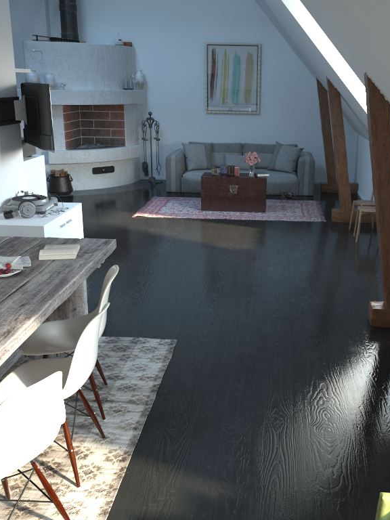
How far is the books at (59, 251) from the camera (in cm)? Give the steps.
Endpoints: (39, 252), (78, 251)
Actual span ~ 23.3 cm
Span in the image = sqrt((78 - 39)**2 + (252 - 251)**2) = 39 px
Focal length ~ 600 px
Depth = focal length * actual span / span in the image = 600 * 23.3 / 39 = 358.5 cm
